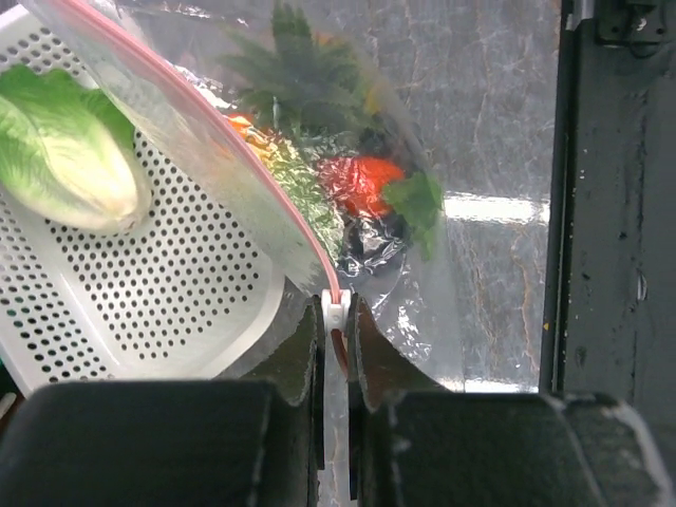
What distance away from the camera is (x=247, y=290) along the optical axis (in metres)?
0.400

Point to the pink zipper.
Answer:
[229, 129]

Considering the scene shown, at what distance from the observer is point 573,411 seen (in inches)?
1.33

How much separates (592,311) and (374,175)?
0.773 ft

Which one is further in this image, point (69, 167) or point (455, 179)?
point (455, 179)

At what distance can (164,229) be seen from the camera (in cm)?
41.3

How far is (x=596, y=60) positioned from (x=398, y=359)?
436 mm

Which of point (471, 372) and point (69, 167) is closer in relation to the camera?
point (69, 167)

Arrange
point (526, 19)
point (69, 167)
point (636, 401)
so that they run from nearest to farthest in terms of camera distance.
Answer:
point (69, 167) → point (636, 401) → point (526, 19)

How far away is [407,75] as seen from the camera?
1.346 feet

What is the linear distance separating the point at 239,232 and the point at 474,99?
10.42 inches

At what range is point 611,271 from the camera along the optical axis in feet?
1.241

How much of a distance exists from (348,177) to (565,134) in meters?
0.216

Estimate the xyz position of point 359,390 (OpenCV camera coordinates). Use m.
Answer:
(0.003, 0.024, 0.072)

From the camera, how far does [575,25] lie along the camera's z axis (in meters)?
0.407

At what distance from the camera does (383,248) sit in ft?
1.234

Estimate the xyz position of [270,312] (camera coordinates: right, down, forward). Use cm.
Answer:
(-5.5, 4.3, 31.4)

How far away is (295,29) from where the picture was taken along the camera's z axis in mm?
419
